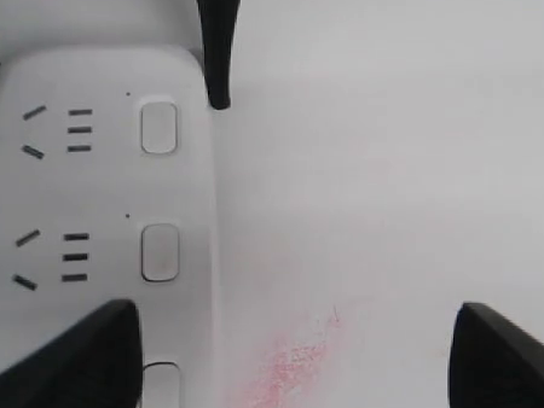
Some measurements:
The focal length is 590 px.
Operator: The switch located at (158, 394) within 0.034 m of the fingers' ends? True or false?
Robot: false
